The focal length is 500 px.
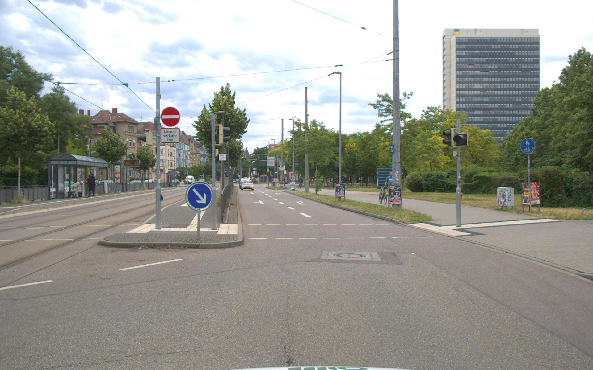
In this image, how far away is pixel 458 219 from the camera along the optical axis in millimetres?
16710

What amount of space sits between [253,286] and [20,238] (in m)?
9.23

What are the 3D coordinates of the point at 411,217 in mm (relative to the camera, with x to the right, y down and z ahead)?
(4319, 1323, 19591)

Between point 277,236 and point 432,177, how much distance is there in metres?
39.2

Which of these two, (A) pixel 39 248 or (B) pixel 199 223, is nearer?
(A) pixel 39 248

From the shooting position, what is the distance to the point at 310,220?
19.3 meters

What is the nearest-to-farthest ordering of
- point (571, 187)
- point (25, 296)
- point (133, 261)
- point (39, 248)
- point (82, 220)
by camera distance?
point (25, 296), point (133, 261), point (39, 248), point (82, 220), point (571, 187)

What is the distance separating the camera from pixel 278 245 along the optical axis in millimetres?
12013

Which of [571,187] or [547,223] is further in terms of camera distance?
[571,187]

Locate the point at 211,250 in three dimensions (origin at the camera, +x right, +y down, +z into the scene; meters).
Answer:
(-2.09, 1.53, 11.59)

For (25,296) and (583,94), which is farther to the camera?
(583,94)

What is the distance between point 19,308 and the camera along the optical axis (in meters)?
5.97

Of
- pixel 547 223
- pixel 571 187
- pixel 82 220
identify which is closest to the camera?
pixel 547 223

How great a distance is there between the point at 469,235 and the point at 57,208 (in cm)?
2161

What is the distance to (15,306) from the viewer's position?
6.03m

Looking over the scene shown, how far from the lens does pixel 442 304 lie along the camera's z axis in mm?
6464

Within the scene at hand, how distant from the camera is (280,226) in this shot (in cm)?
1693

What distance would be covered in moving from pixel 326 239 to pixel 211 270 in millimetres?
5457

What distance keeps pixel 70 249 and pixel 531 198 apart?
16926 mm

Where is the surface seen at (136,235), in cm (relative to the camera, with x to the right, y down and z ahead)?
(-415, 129, 1260)

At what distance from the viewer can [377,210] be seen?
77.2ft

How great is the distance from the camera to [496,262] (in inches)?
381

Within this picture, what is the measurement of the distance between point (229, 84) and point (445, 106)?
181ft
